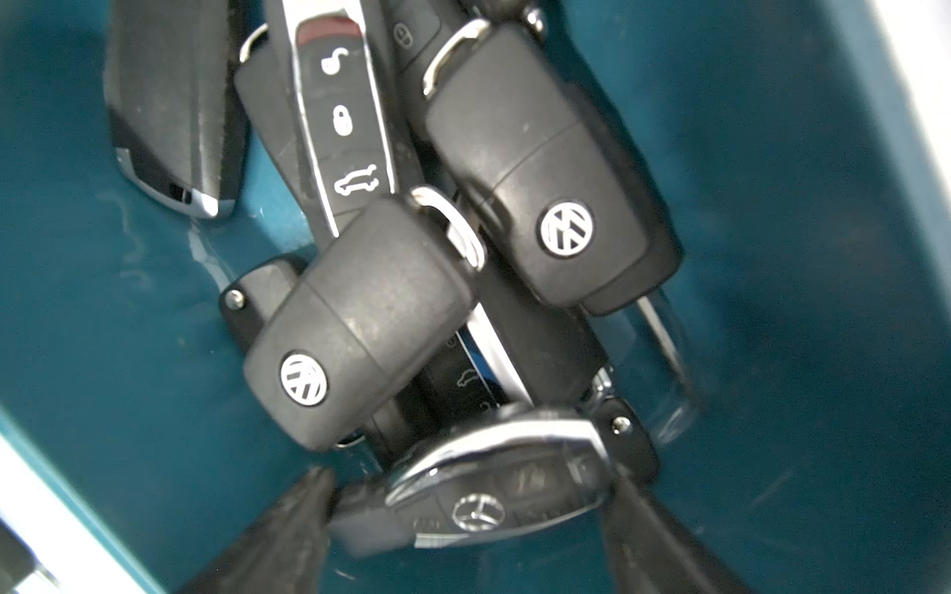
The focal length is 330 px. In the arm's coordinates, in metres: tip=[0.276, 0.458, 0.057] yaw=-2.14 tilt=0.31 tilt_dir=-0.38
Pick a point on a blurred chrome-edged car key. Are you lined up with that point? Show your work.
Blurred chrome-edged car key: at (477, 509)
Where the gripper would land: (465, 487)
Gap right in the picture ≈ 0.003 m
Gap up in the picture ≈ 0.006 m (measured parallel to the ground, though from here the point appears below the landing spot)
Picture right, in the arm's axes = (cos(yaw), sin(yaw)) = (cos(-2.14), sin(-2.14)) = (-0.539, -0.842)
Picture up, in the arm's axes = (-sin(yaw), cos(yaw)) = (0.842, -0.539)
Move = gap right × picture right + gap up × picture up = 0.003 × (-0.539, -0.842) + 0.006 × (0.842, -0.539) = (0.003, -0.006) m
Target = tip + move = (0.276, 0.458) + (0.003, -0.006) = (0.279, 0.452) m
Length of the move = √(0.003² + (-0.006)²) = 0.007 m
Lined up (within 0.02 m)? 0.007 < 0.02, so yes
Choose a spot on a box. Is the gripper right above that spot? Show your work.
Box: at (771, 206)
Where the gripper would land: (465, 487)
Gap right in the picture ≈ 0.072 m
Gap up in the picture ≈ 0.072 m
Picture right, in the arm's axes = (cos(yaw), sin(yaw)) = (cos(-2.14), sin(-2.14)) = (-0.539, -0.842)
Picture up, in the arm's axes = (-sin(yaw), cos(yaw)) = (0.842, -0.539)
Move = gap right × picture right + gap up × picture up = 0.072 × (-0.539, -0.842) + 0.072 × (0.842, -0.539) = (0.022, -0.099) m
Target = tip + move = (0.276, 0.458) + (0.022, -0.099) = (0.298, 0.359) m
Length of the move = √(0.022² + (-0.099)²) = 0.101 m
Lined up (within 0.02 m)? 0.101 ≥ 0.02, so no
